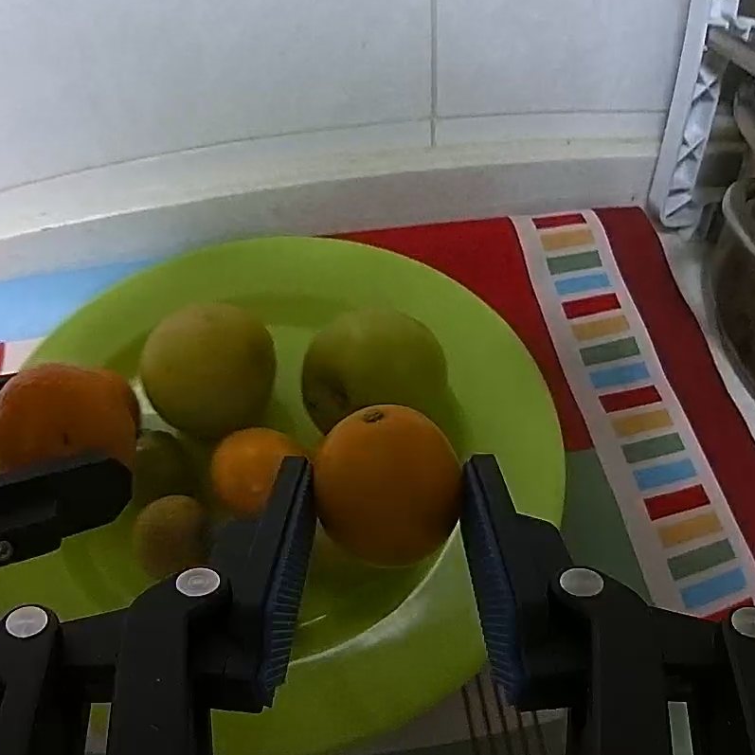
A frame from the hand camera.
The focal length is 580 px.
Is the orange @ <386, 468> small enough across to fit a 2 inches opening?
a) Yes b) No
a
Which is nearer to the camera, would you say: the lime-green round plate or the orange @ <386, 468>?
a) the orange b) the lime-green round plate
a
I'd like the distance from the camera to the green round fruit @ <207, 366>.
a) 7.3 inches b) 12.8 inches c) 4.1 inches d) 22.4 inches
a
